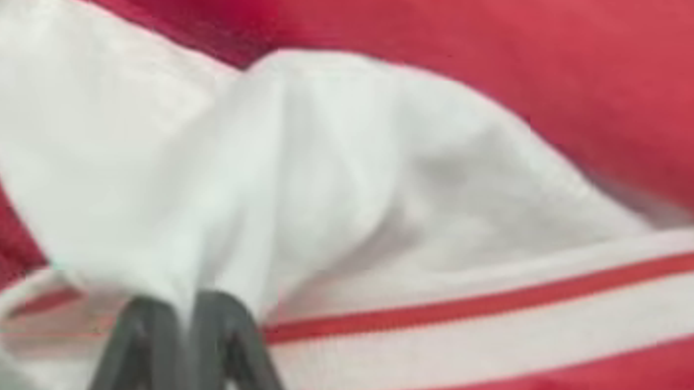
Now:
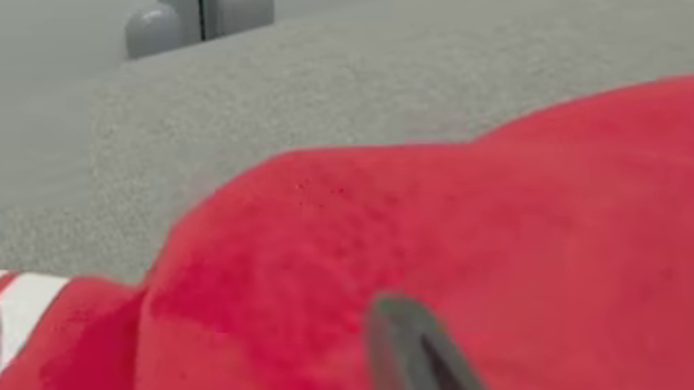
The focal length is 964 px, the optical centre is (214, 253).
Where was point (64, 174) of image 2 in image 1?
out of view
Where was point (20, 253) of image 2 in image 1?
out of view
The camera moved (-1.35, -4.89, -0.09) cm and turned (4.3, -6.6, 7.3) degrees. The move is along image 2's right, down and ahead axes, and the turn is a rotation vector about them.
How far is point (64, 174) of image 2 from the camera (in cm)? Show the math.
Match in image 1: out of view, so can't triangulate
Depth by eye ≈ 29.4 cm
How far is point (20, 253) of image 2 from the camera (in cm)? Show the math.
Match in image 1: out of view, so can't triangulate
Depth by eye ≈ 26.3 cm
